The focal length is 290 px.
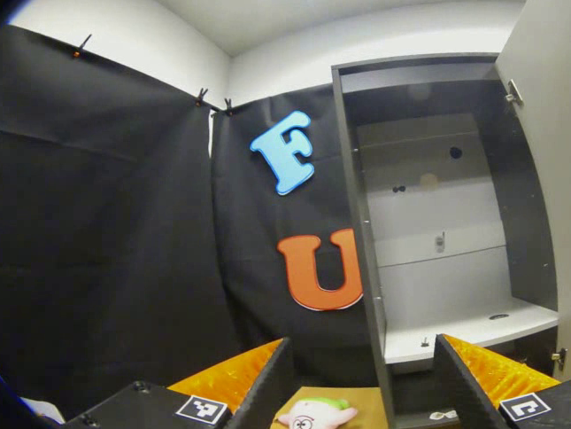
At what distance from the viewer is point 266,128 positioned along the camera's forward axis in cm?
107.6

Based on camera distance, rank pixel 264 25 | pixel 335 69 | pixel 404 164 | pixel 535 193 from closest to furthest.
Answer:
pixel 535 193 → pixel 335 69 → pixel 404 164 → pixel 264 25

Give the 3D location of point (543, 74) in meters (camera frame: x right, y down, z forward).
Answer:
(0.360, -0.251, 0.232)

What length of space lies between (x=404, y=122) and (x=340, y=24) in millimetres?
1671

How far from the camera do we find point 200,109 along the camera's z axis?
1.072 m

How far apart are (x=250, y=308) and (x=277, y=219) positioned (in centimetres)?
36.6

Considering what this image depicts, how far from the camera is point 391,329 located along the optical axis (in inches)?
21.25

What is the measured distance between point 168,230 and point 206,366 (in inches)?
20.31

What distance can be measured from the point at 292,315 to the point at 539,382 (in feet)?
2.888

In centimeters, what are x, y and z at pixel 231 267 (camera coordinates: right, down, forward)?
(-19.9, 20.7, 97.7)

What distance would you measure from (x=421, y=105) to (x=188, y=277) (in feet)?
2.893

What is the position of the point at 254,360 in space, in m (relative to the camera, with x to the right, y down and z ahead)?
(-0.020, 0.078, 0.120)

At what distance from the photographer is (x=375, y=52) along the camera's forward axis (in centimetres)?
148.9

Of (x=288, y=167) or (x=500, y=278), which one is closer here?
(x=500, y=278)

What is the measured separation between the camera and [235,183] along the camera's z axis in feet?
3.431

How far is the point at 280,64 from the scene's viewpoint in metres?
1.766

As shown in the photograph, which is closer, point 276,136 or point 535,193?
point 535,193

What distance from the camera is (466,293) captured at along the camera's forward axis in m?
0.536

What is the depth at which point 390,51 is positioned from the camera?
1448mm

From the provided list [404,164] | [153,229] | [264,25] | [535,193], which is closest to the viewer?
[535,193]

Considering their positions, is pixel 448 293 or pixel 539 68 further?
pixel 448 293

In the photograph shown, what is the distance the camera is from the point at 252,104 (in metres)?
1.136

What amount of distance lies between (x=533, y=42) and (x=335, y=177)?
0.749m
